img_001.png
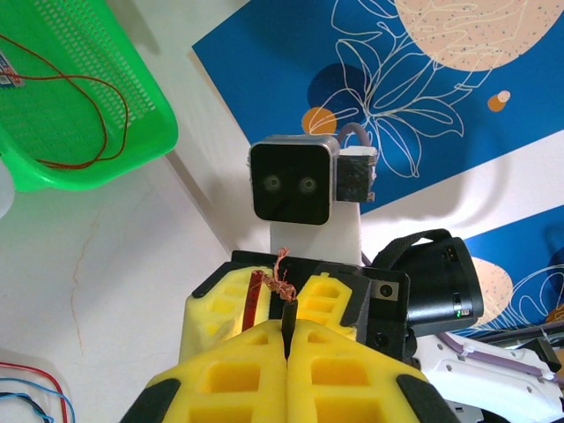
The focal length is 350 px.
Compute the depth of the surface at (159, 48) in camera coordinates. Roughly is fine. Roughly 62 centimeters.
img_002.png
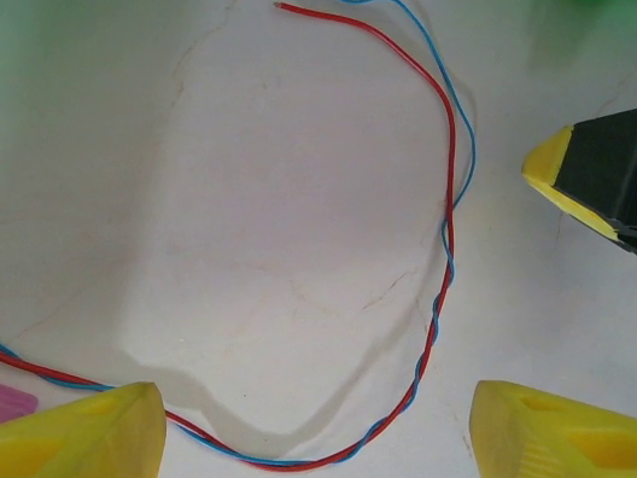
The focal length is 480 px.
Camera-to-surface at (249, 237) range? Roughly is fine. I'd estimate 24 centimeters.
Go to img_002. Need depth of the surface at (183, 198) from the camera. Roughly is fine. Looks like 23 centimeters.
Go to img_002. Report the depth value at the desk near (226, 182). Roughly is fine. Close to 24 centimeters.
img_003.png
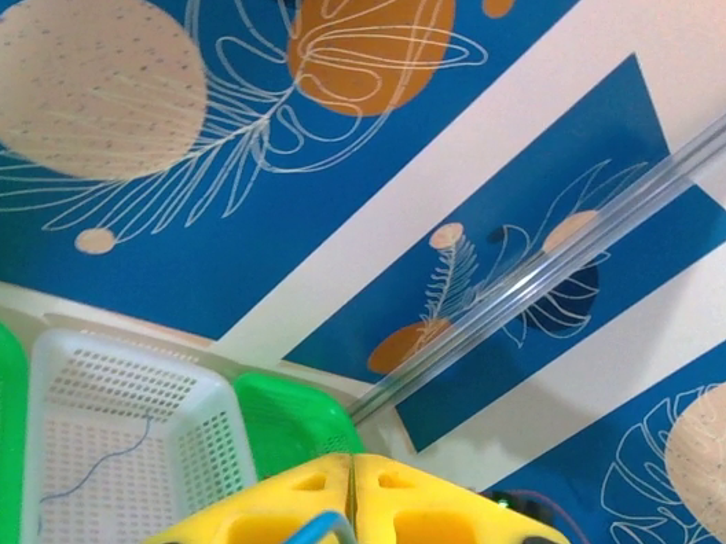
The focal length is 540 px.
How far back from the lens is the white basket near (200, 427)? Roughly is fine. About 70 centimeters from the camera.
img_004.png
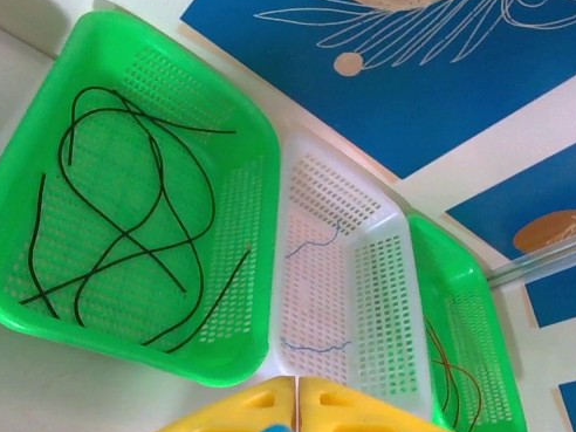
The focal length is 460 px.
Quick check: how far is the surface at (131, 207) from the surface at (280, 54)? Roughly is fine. About 25 centimeters, straight-line.
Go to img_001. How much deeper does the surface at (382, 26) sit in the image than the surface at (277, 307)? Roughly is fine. Roughly 37 centimeters.
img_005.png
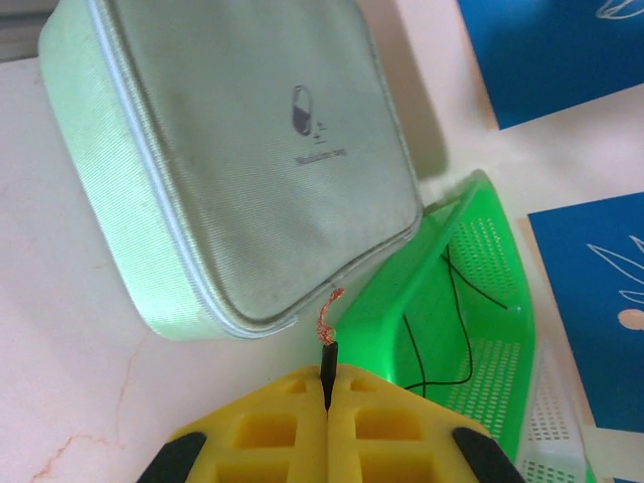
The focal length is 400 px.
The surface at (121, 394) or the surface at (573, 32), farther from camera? The surface at (573, 32).
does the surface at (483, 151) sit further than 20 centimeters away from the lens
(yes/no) Yes.
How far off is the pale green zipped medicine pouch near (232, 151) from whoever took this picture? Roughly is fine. I'd estimate 22 centimeters.
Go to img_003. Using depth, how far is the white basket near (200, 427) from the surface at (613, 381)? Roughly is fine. That's roughly 60 centimeters.
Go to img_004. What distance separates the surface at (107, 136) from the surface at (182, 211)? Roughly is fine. It's about 12 centimeters.
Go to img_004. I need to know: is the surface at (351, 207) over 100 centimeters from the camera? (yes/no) No.
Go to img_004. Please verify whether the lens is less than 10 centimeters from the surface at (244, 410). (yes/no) Yes.
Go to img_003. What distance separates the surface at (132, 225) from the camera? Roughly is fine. 53 centimeters.
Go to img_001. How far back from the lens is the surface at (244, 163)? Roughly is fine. Estimated at 68 centimeters.
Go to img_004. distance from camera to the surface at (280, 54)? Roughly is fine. Looks like 57 centimeters.
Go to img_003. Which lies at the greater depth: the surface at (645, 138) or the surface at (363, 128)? That would be the surface at (645, 138).
